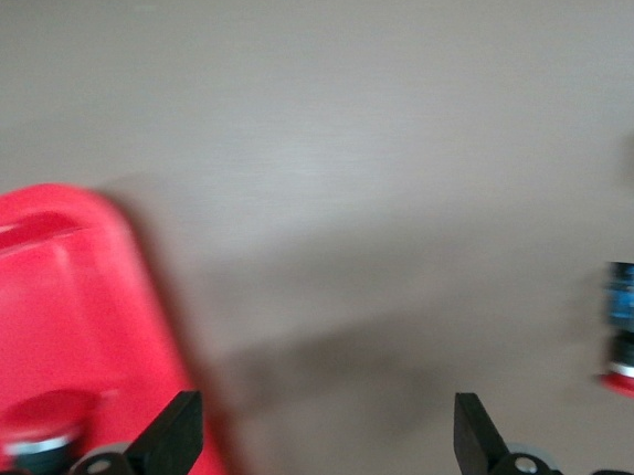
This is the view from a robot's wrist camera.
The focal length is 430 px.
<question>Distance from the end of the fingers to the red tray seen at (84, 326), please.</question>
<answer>about 16.8cm</answer>
